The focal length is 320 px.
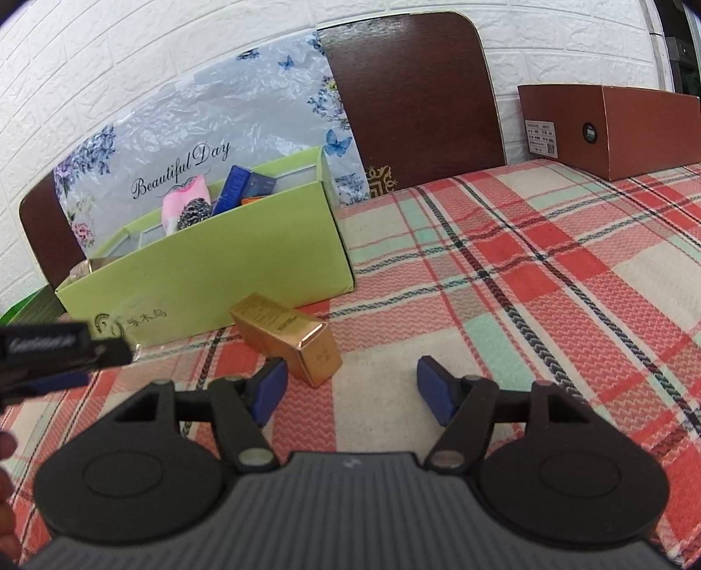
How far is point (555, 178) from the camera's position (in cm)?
30.8

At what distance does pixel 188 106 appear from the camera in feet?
1.14

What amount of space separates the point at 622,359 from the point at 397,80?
1.279 feet

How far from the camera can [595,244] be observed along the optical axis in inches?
7.97

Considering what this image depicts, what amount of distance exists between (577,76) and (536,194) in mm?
324

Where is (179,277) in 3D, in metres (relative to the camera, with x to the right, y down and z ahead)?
(-0.127, -0.005, 0.219)

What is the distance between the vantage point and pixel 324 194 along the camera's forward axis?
0.20 meters

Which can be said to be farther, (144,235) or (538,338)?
(144,235)

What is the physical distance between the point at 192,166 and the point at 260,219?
0.877 ft

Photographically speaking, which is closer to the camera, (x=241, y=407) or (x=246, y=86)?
(x=241, y=407)

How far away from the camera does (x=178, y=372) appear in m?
0.21

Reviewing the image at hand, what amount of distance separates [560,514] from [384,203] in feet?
1.20

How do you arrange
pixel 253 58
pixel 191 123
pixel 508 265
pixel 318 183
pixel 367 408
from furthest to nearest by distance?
pixel 191 123 > pixel 253 58 > pixel 508 265 > pixel 318 183 > pixel 367 408

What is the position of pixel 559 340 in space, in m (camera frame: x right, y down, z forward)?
(0.111, 0.030, 0.147)

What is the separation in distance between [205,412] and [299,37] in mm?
425

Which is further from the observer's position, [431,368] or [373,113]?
[373,113]

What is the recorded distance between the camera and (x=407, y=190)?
397 millimetres

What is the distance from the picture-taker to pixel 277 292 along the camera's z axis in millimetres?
235

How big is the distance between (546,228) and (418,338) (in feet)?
0.53

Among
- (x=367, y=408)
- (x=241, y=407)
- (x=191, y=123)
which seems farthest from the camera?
(x=191, y=123)

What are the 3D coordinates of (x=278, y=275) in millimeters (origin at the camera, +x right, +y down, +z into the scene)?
(-51, -6, 227)

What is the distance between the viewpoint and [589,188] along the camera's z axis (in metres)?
0.27

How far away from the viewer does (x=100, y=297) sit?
0.22 meters
